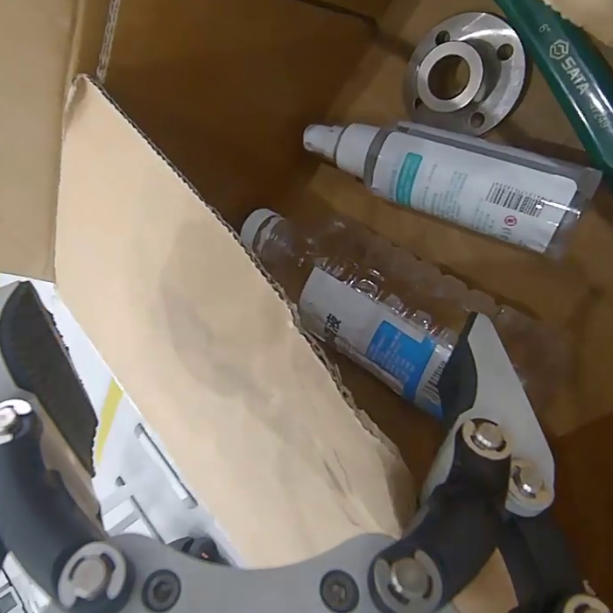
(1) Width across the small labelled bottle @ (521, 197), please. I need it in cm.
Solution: 3.6 centimeters.
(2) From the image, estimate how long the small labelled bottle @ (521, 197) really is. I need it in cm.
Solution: 13.5 centimeters.
